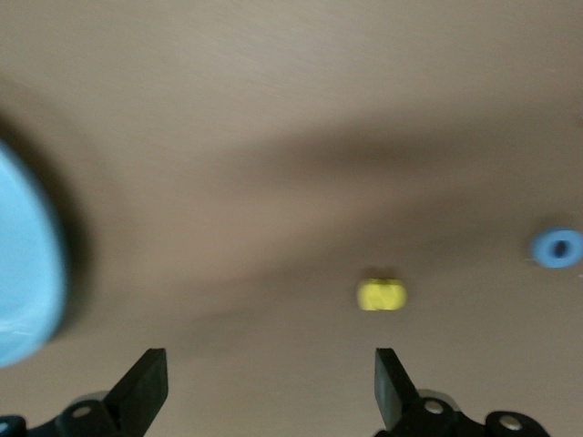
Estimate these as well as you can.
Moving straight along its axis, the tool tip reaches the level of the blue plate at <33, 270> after 6.8 centimeters.
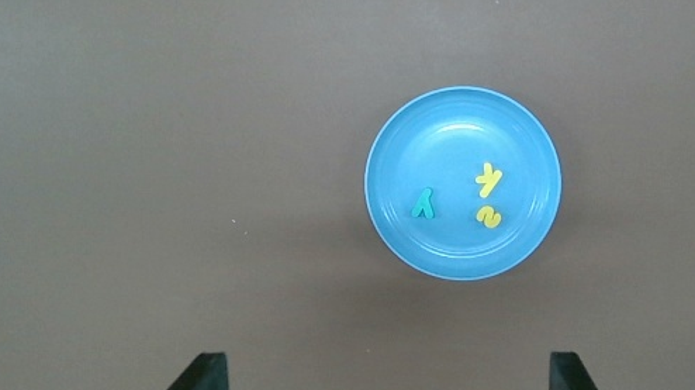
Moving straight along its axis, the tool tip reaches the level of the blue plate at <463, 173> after 40.4 centimeters.
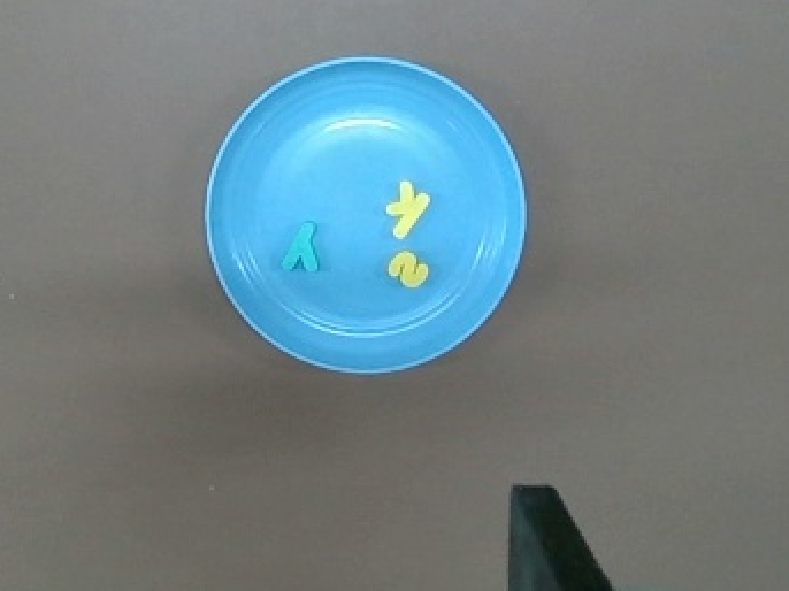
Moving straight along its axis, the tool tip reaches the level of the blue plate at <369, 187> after 40.5 centimeters.
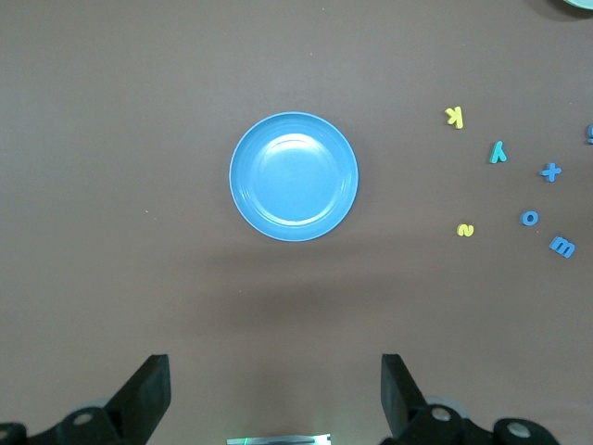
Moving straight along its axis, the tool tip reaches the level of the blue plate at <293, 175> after 41.3 centimeters.
